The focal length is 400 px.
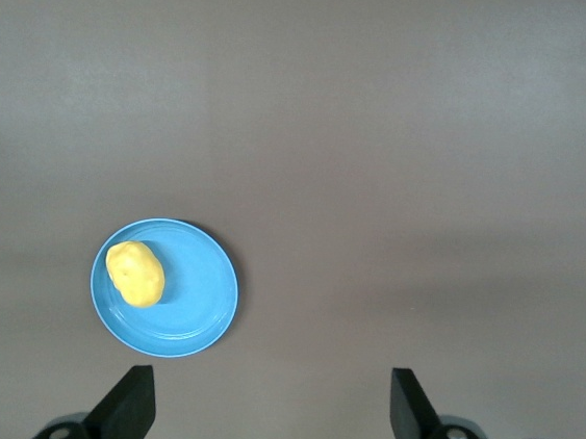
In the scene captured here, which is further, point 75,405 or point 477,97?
point 75,405

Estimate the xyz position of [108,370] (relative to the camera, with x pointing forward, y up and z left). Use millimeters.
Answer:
(591, -224, 272)

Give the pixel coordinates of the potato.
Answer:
(134, 274)

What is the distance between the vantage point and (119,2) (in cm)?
50.6

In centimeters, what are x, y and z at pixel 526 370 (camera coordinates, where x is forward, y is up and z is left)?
(57.4, -22.3, -34.4)

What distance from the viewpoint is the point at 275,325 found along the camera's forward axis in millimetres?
572

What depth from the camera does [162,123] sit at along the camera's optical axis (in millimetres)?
529

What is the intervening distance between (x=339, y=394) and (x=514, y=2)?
0.576m

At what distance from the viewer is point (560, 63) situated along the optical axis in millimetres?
504

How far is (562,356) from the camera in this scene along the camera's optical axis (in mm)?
569

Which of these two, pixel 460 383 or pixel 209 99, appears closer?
pixel 209 99

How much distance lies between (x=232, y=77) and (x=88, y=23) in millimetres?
188

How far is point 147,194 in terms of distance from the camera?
1.789 feet

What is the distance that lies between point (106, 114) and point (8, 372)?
409 mm

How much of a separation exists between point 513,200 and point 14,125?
2.193 ft

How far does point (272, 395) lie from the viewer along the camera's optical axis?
59.1 cm

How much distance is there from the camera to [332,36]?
19.96 inches
